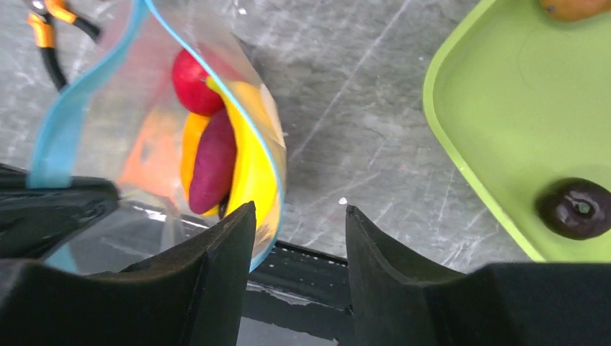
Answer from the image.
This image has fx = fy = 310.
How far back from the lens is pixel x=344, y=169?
37.1 cm
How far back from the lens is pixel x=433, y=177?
36.2 cm
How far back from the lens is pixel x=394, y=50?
33.6 cm
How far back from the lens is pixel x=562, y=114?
32.9 cm
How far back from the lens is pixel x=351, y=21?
33.4 cm
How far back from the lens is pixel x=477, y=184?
27.8 cm
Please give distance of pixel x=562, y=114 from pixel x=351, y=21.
24.5 cm
